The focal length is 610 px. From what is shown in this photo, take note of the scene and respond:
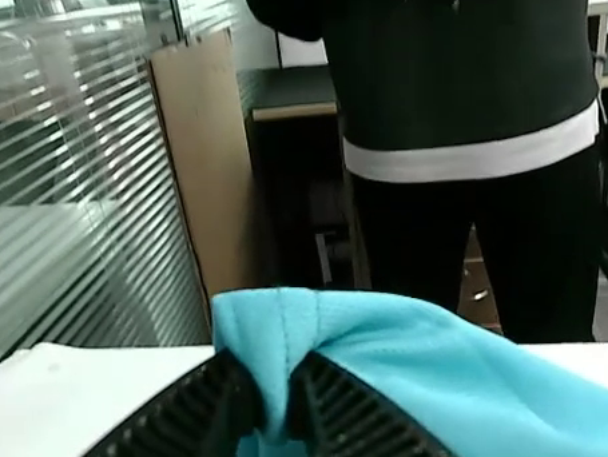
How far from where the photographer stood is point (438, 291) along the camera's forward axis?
0.920 m

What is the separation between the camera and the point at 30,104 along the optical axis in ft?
2.392

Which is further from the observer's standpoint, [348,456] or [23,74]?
[23,74]

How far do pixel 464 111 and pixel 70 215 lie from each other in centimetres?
51.4

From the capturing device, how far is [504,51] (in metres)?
0.688

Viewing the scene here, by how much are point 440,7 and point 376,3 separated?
70 mm

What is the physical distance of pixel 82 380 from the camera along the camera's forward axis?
60.6 centimetres

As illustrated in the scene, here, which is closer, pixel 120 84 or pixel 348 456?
pixel 348 456

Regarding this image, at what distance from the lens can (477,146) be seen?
73.4 cm

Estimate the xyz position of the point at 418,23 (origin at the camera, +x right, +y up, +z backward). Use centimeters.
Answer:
(12.7, 22.6, -68.5)

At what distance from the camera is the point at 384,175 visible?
0.782 m

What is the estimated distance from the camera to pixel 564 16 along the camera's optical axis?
695 mm

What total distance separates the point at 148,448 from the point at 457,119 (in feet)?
2.233

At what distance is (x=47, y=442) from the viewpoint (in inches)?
21.06

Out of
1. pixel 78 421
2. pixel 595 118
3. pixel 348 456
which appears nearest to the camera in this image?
pixel 348 456

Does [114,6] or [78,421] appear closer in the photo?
[78,421]

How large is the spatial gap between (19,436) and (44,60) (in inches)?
17.92

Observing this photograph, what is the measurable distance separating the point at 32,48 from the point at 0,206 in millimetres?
203

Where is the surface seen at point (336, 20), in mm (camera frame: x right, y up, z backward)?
(38, 246, -732)

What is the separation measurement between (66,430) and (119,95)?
0.545 m

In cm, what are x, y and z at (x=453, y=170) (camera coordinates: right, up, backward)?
(18.3, 7.1, -75.2)

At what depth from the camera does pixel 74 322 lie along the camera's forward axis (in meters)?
0.793

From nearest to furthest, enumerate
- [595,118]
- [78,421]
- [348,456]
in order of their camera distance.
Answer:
[348,456] < [78,421] < [595,118]
